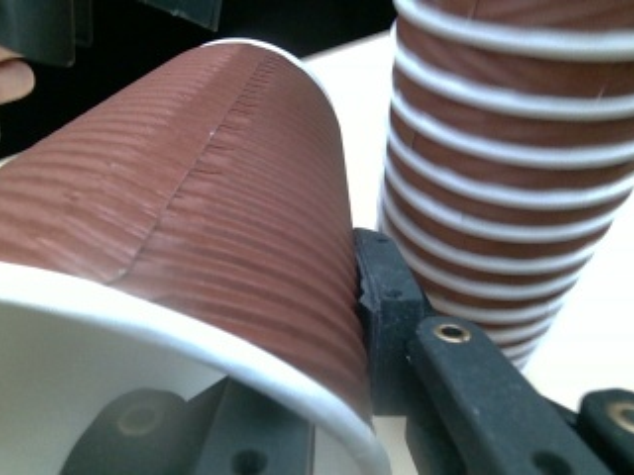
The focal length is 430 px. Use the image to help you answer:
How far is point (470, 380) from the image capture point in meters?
0.063

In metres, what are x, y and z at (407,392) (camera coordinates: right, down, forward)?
(0.017, 0.029, 0.080)

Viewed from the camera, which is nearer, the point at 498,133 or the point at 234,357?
the point at 234,357

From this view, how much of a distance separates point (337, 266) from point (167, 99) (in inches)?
2.18

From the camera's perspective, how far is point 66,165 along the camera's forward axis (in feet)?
0.227

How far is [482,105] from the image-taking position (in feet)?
0.364

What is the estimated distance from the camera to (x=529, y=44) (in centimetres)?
9.7

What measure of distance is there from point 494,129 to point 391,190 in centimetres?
5.2

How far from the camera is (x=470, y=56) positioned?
0.348ft

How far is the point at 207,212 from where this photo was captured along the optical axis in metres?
0.069

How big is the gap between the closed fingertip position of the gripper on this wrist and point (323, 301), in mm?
39

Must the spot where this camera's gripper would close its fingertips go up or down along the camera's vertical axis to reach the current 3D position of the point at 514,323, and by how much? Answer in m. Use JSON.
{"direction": "down", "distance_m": 0.024}

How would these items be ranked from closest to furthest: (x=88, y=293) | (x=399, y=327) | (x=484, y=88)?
(x=88, y=293) → (x=399, y=327) → (x=484, y=88)

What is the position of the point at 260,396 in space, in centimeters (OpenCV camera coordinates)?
(-0.8, 2.3, 6.1)

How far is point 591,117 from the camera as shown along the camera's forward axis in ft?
0.346

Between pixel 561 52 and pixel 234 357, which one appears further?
pixel 561 52

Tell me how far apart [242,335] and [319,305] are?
1.8cm

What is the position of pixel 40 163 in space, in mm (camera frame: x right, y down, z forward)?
(-47, -13, 71)

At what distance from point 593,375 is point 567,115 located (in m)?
0.190

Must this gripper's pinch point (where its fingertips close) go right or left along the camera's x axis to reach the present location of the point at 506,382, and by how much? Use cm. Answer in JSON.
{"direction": "right", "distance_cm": 2.2}

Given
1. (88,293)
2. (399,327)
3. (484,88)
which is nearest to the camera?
(88,293)

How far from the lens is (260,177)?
84mm

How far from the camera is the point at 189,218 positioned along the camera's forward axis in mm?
66

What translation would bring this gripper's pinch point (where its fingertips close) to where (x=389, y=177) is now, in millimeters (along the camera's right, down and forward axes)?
(21, -31, 48)

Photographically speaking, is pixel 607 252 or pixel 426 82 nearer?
pixel 426 82

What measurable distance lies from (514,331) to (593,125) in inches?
3.53

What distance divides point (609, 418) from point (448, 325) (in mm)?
26
